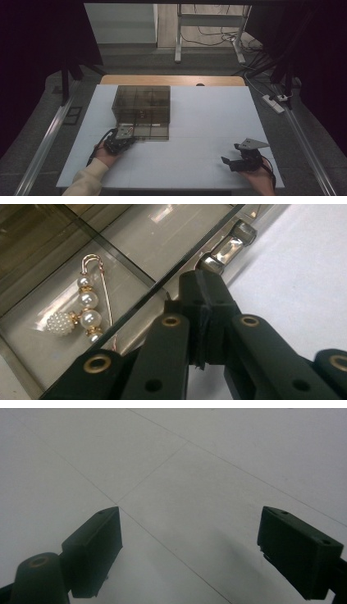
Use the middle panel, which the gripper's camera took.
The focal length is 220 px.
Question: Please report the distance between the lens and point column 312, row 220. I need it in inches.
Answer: The camera is 5 in from point column 312, row 220.

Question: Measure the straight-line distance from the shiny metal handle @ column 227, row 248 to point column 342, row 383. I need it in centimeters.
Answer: The distance is about 7 cm.

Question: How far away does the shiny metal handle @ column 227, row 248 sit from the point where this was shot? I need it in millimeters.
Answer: It's roughly 104 mm from the lens.

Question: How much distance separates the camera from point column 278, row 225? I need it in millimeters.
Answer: The camera is 125 mm from point column 278, row 225.

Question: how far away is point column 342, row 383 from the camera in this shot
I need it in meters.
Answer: About 0.05 m from the camera.

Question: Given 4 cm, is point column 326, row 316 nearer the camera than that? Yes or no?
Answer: No

